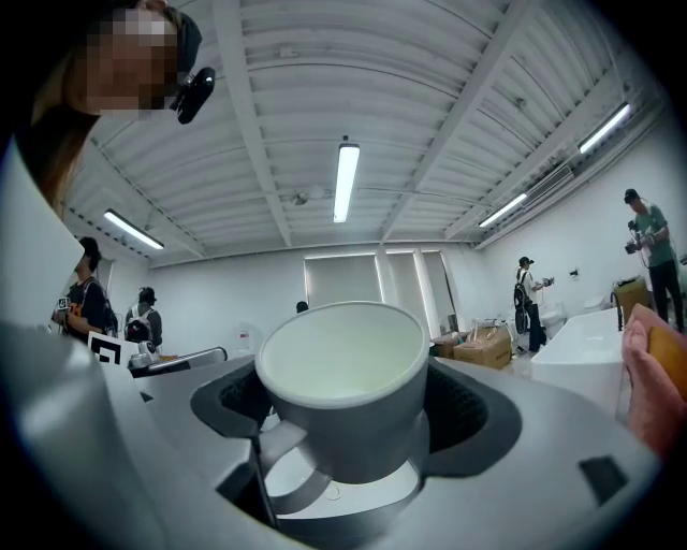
the spot at pixel (329, 201) camera range: 2.5 m
depth to the spot at pixel (441, 225): 3.6 m
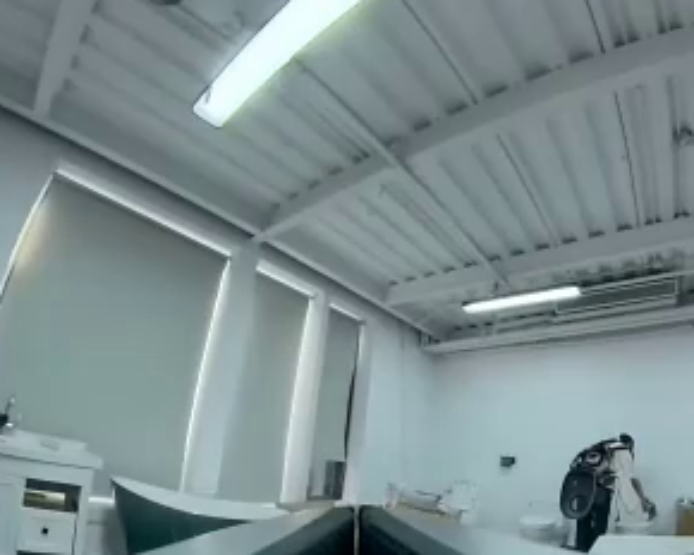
the spot at pixel (84, 147) camera range: 2.5 m
depth to the spot at pixel (72, 178): 2.5 m
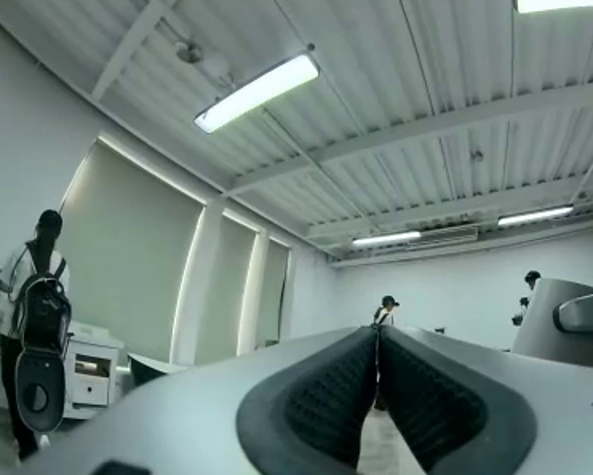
the spot at pixel (454, 5) camera range: 1.0 m
depth to the spot at pixel (558, 115): 1.3 m
